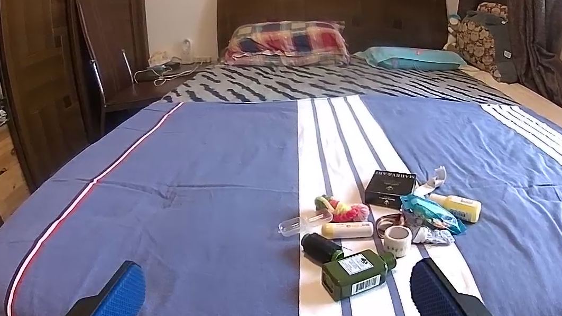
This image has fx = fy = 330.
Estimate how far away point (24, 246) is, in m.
0.374
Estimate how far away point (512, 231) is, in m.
0.367
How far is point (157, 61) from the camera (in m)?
2.015
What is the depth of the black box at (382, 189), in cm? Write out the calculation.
Physical size ≈ 7.1 cm
Endpoints: (365, 188), (412, 191)
Size in pixels = √((412 - 365)² + (191 - 188)²) = 47 px
Depth = focal length × physical size / size in pixels = 330 × 7.1 / 47 = 49.9 cm
